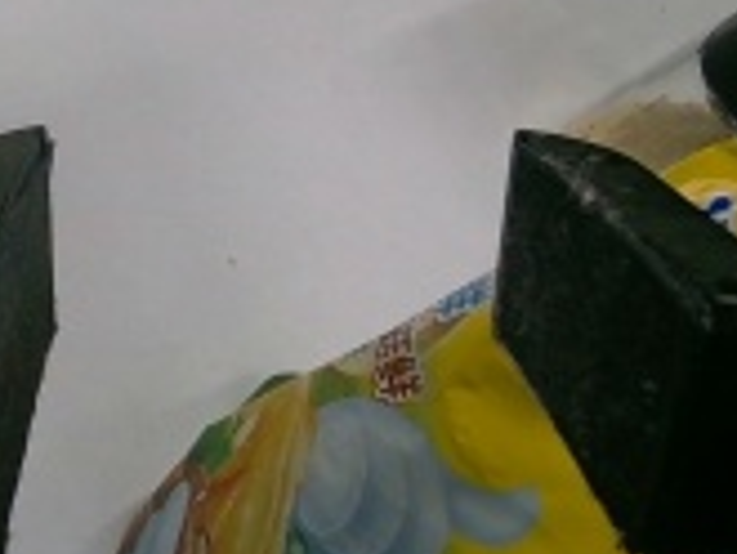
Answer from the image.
What's the depth to the spot at pixel x=609, y=100?
Options: 40.1 cm | 60.8 cm
40.1 cm
What depth does the camera see the spot at pixel x=573, y=82 at?
Options: 39.1 cm | 61.1 cm | 25.0 cm
39.1 cm
Estimate the distance that separates the spot at pixel x=573, y=82 and the spot at pixel x=301, y=471.
Options: 11.8 cm | 40.0 cm | 26.7 cm | 17.8 cm
26.7 cm
Find the depth of the spot at pixel x=301, y=471.
Options: 16.3 cm | 11.6 cm
16.3 cm
What's the camera depth reading for the spot at pixel x=573, y=511?
Options: 14.1 cm | 28.1 cm
14.1 cm
